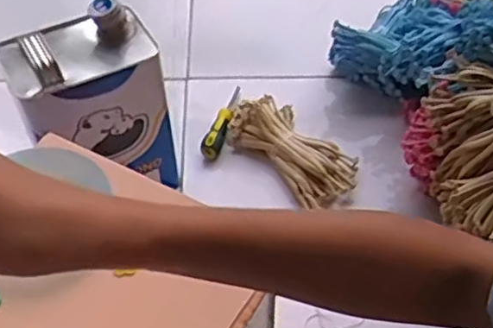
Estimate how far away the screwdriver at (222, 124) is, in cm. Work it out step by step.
Edge pixels: (237, 86), (206, 160)
True size across the view: about 12.3 cm
Apparent size = sqrt((237 - 206)^2 + (160 - 86)^2) = 80 px
Focal length: about 640 px
Depth = focal length * true size / apparent size = 640 * 12.3 / 80 = 98.4 cm
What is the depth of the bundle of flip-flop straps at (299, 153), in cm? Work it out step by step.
Edge pixels: (236, 108), (347, 198)
True size across the view: about 21.1 cm
Apparent size = sqrt((347 - 236)^2 + (198 - 108)^2) = 143 px
Depth = focal length * true size / apparent size = 640 * 21.1 / 143 = 94.4 cm
